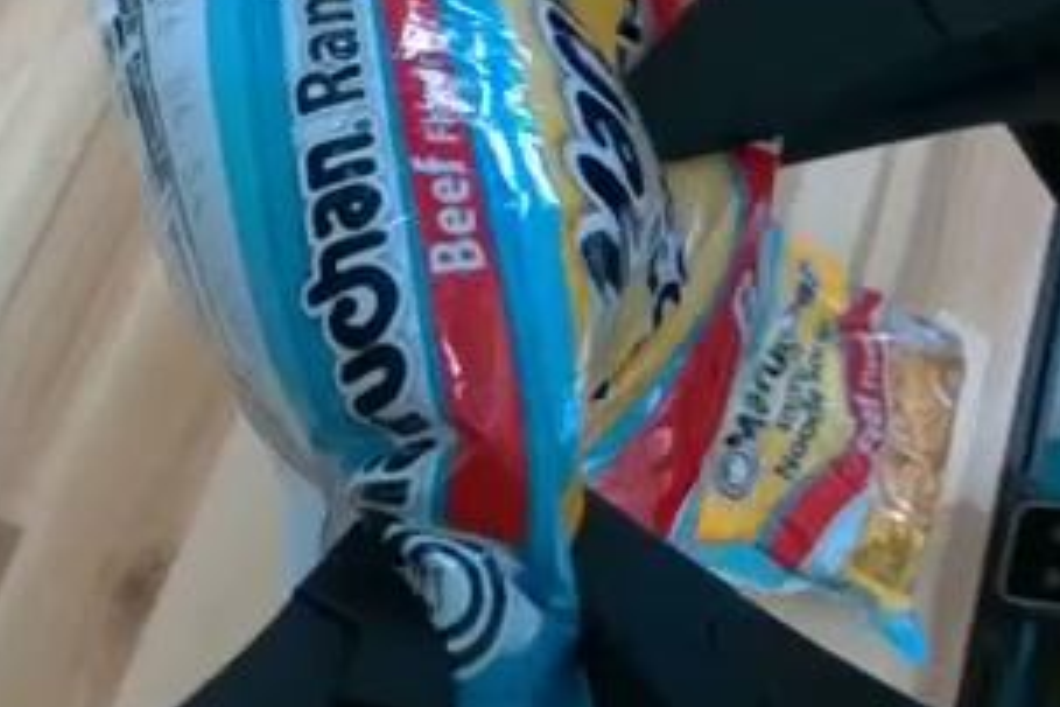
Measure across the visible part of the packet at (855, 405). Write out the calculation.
Real size ≈ 11.5 cm
Opposite edges: (802, 587), (887, 298)
Size in pixels = √((887 − 802)² + (587 − 298)²) = 301 px
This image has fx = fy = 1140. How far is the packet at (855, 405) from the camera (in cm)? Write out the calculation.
Distance from the camera = focal length × real size / size in pixels = 1140 × 11.5 / 301 = 43.6 cm
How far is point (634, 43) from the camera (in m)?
0.13
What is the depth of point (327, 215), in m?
0.10
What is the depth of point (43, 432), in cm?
32.7
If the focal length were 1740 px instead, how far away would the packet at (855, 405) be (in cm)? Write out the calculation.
Distance from the camera = focal length × real size / size in pixels = 1740 × 11.5 / 301 = 66.5 cm
